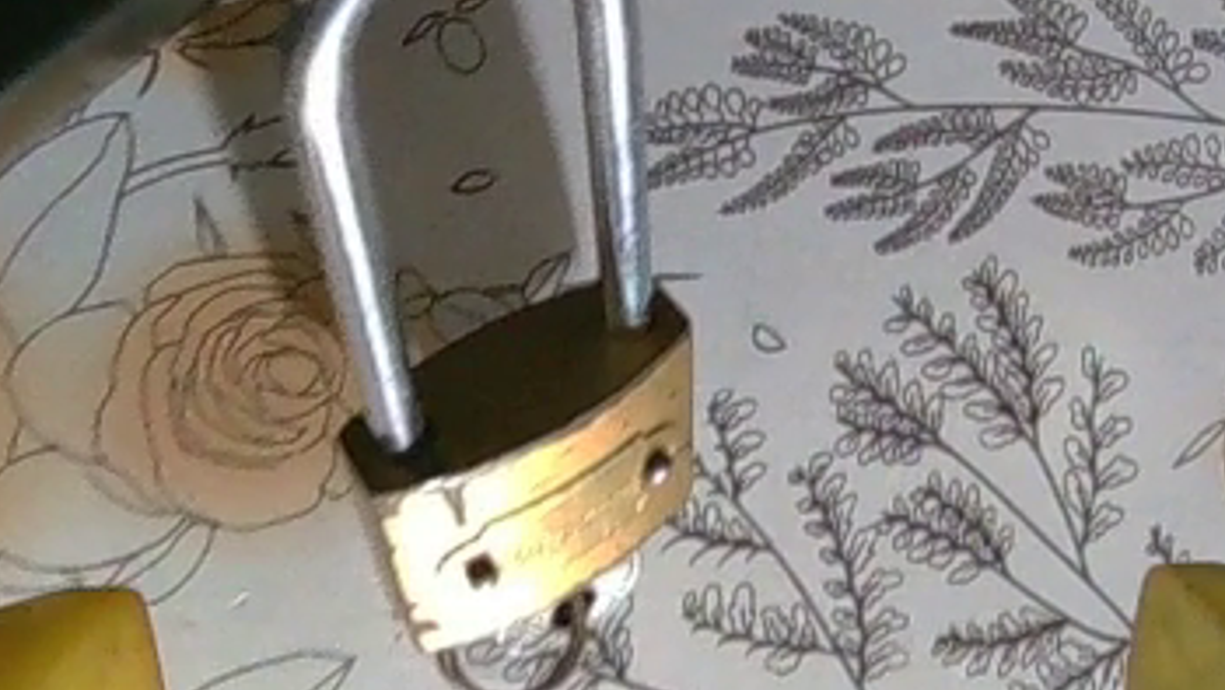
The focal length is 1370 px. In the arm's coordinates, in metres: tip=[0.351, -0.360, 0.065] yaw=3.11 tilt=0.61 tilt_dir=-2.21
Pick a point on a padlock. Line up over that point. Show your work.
Padlock: pixel (523, 460)
Spot straight below the gripper: (553, 572)
Gap right in the picture ~ -0.004 m
Gap up in the picture ~ 0.011 m
Picture right, in the arm's axes = (cos(yaw), sin(yaw)) = (cos(3.11), sin(3.11)) = (-1.000, 0.032)
Picture up, in the arm's axes = (-sin(yaw), cos(yaw)) = (-0.032, -1.000)
Move = gap right * picture right + gap up * picture up = -0.004 * (-1.000, 0.032) + 0.011 * (-0.032, -1.000) = (0.004, -0.011) m
Target = tip + move = (0.351, -0.360) + (0.004, -0.011) = (0.355, -0.371) m
Distance to move = sqrt(0.004**2 + (-0.011)**2) = 0.012 m
Lined up already (within 0.02 m)? 0.012 < 0.02, so yes
